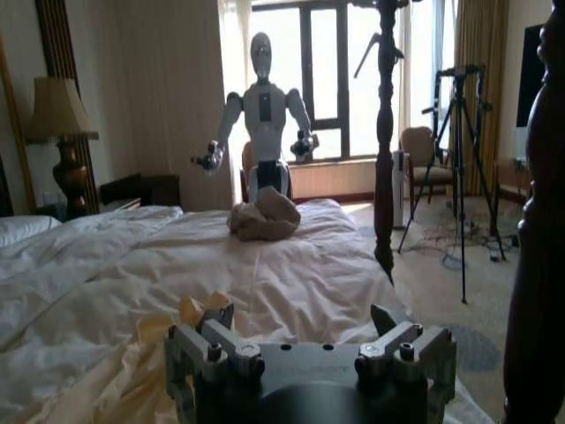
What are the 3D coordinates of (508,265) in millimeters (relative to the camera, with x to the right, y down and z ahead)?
(1826, 291, 2332)

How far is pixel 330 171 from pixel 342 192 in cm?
31.2

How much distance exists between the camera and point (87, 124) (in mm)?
2111

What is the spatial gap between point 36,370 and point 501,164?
3642mm

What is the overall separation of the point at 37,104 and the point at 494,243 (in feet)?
12.762

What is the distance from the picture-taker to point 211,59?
340.5cm

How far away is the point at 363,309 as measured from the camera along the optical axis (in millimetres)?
745

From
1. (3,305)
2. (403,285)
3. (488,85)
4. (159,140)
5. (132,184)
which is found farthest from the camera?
(488,85)

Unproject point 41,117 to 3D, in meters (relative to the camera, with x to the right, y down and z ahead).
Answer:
(-1.685, -0.516, 1.946)

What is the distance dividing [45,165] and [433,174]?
4004 mm

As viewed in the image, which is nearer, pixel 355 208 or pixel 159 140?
pixel 159 140

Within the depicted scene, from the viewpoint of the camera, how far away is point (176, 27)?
3336 millimetres

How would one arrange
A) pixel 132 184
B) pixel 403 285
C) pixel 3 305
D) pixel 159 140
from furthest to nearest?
1. pixel 159 140
2. pixel 132 184
3. pixel 403 285
4. pixel 3 305

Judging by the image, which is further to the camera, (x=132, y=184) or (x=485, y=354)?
(x=132, y=184)

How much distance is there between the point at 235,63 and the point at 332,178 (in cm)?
195.8

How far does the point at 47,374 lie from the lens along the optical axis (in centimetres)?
63.2

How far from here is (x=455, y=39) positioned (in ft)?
13.750

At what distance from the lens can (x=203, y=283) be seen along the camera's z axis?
3.048 ft

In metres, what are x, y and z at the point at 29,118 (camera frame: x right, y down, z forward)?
(-1.831, -0.531, 2.021)

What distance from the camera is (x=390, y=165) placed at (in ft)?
4.509

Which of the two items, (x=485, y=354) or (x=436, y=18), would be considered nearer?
(x=485, y=354)

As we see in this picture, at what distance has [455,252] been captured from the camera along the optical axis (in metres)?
2.609

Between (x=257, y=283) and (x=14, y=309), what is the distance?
2.252 ft
